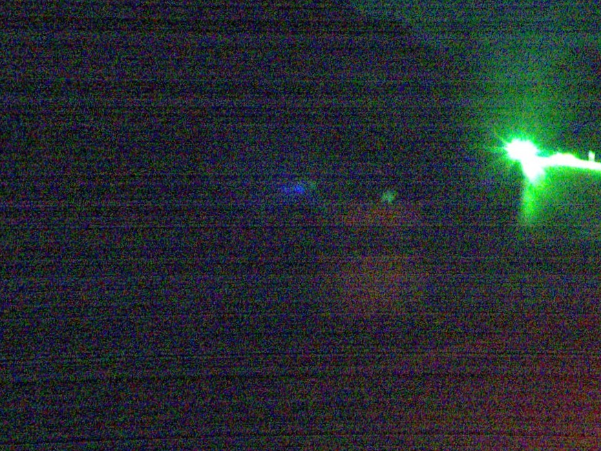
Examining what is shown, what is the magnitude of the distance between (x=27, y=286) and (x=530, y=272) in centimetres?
672

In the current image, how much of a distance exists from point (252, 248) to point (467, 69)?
102 ft

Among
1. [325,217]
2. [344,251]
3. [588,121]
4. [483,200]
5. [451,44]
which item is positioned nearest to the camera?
[344,251]

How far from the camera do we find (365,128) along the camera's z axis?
89.2 feet

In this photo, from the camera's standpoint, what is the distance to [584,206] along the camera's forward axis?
2084 cm

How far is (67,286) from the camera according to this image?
382 inches

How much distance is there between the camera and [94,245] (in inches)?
521

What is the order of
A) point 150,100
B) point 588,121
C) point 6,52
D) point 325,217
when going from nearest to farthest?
point 6,52
point 150,100
point 325,217
point 588,121

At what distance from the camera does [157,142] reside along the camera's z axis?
705 inches

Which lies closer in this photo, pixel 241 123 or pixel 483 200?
pixel 241 123

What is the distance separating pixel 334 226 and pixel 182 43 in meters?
5.78

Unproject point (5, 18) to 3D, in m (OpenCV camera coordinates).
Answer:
(-5.88, -4.05, 14.61)

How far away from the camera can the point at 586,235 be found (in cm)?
1326

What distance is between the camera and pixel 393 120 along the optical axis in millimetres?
27948

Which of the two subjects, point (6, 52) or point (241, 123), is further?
point (241, 123)

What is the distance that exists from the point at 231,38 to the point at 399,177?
8889 mm

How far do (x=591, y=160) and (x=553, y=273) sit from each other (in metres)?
52.3

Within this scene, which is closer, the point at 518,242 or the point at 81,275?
the point at 81,275

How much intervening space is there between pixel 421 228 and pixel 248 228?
409cm

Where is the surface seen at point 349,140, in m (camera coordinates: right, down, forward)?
(1.95, -3.21, 26.85)

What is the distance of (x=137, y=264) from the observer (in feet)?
39.2

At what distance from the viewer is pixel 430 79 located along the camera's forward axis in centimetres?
3367

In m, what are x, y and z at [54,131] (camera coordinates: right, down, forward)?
(-5.26, -1.99, 15.79)
